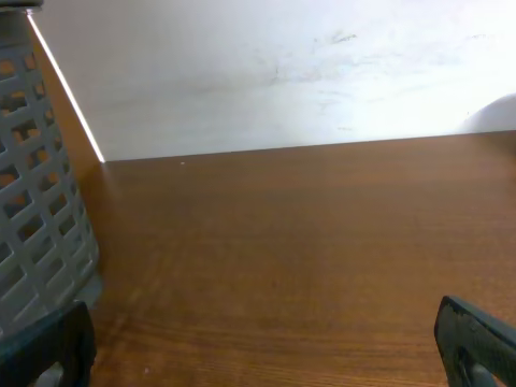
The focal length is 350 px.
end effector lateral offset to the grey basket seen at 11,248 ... 19.6 centimetres left
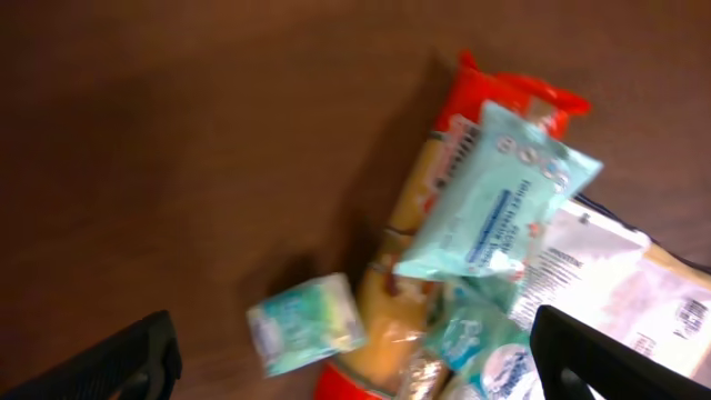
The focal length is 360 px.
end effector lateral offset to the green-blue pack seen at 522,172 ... 10.4 centimetres right
